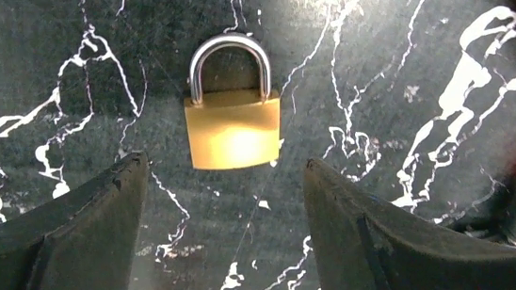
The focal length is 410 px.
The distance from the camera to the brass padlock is 15.6 cm.
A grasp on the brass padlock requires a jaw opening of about 3.6 cm.
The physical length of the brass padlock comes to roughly 5.5 cm.
